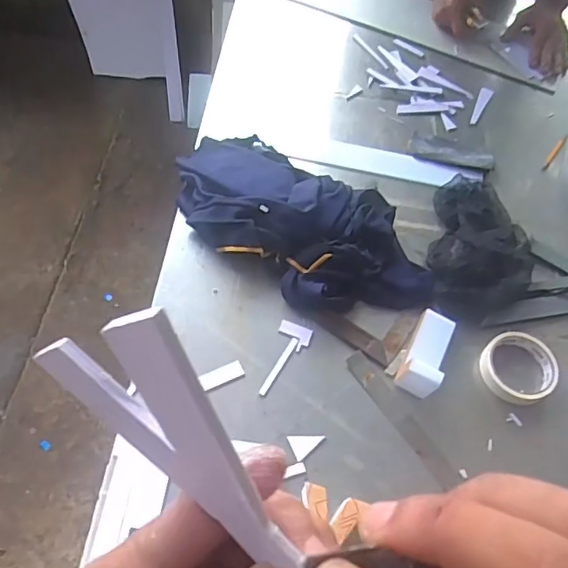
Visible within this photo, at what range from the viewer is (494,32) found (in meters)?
1.098

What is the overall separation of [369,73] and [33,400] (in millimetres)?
1152

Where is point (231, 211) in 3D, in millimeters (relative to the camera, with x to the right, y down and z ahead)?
(-72, -99, 755)

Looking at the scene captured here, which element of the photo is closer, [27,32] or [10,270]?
[10,270]

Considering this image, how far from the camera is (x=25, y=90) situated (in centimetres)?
208.6

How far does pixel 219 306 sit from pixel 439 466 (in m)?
0.341

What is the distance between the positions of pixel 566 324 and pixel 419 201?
0.277m

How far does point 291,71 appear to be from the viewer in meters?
1.007

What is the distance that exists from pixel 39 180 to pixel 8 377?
69.9 centimetres

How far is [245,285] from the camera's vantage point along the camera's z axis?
77.0 cm

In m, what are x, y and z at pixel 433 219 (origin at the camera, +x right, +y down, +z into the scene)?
(0.231, -0.100, 0.853)

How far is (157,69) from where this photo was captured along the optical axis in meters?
2.129

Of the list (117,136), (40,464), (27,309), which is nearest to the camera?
(40,464)

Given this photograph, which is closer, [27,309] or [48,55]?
[27,309]

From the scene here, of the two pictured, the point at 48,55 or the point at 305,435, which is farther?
the point at 48,55

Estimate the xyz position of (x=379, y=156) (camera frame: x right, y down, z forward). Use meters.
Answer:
(0.158, -0.211, 0.914)

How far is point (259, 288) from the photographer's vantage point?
30.15 inches

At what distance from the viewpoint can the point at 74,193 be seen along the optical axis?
1.811 meters

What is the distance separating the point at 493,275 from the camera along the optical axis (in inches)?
29.15

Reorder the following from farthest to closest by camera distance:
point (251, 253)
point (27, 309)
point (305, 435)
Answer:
1. point (27, 309)
2. point (251, 253)
3. point (305, 435)

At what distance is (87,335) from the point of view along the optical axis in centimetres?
155.3

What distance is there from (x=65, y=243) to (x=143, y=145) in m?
0.462

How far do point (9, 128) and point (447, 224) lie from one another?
175.2 cm
